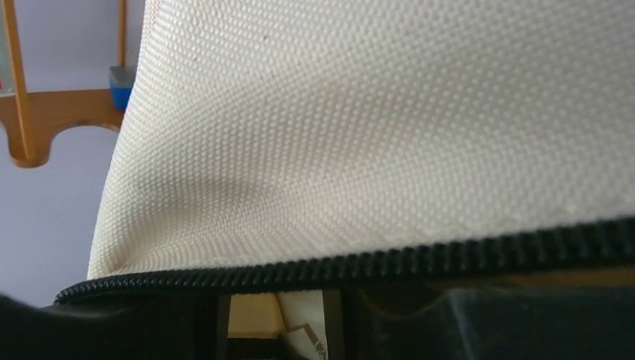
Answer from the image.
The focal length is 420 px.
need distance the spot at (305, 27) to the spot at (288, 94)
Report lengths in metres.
0.011 metres
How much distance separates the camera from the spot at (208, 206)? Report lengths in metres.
0.079 metres
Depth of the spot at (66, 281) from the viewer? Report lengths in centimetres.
75.5 centimetres
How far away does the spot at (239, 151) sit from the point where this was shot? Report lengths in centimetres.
7.4 centimetres
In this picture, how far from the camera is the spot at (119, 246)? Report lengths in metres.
0.085 metres
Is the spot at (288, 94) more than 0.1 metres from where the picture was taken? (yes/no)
no
